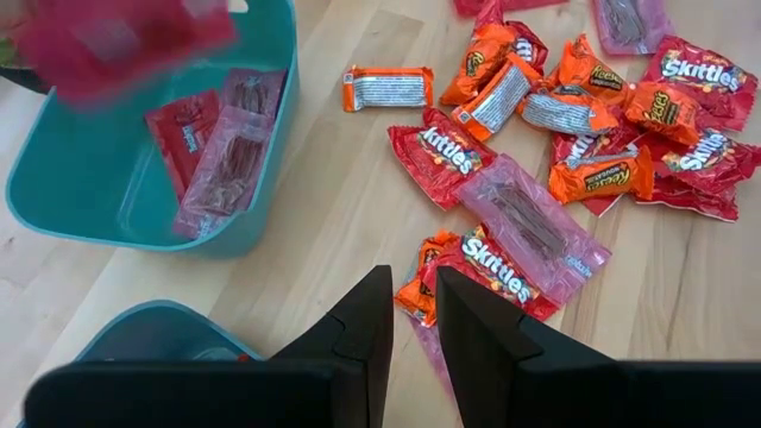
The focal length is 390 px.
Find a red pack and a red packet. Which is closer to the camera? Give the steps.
Red pack: pixel (685, 65), depth ≈ 32.3 cm
Red packet: pixel (559, 255), depth ≈ 28.1 cm
Compare the depths: 28.1 < 32.3
Closer to the camera: red packet
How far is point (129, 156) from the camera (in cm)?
30.8
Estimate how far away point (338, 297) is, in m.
0.281
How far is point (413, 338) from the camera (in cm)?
26.9
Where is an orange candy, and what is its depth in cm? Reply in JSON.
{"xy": [607, 176], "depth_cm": 28.0}
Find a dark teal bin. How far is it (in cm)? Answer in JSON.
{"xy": [88, 192], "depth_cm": 27.6}
